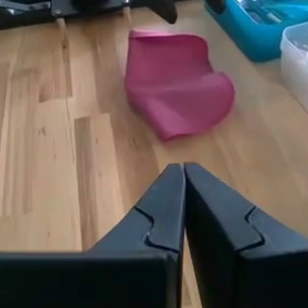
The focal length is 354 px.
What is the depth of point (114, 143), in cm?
40.3
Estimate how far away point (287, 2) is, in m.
0.493
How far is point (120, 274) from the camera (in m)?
0.034
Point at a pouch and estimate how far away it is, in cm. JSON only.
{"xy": [175, 82], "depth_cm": 43.5}
